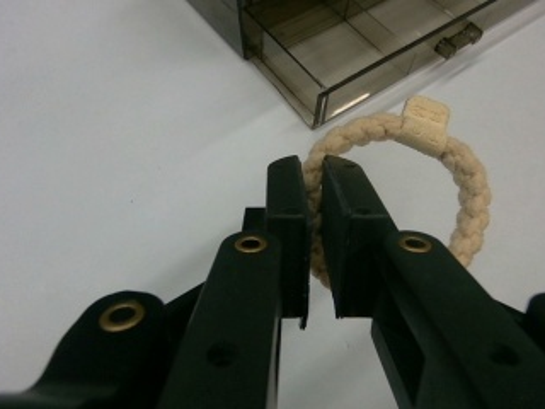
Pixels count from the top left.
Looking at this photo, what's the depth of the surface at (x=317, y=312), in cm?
Approx. 18 cm.
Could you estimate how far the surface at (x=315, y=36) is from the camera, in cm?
Approx. 26 cm.
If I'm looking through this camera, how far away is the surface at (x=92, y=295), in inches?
Approx. 7 in.
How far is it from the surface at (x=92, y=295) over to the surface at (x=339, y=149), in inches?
Approx. 6 in.
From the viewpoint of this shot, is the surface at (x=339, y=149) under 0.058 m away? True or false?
False.
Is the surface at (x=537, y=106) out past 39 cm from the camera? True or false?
False.
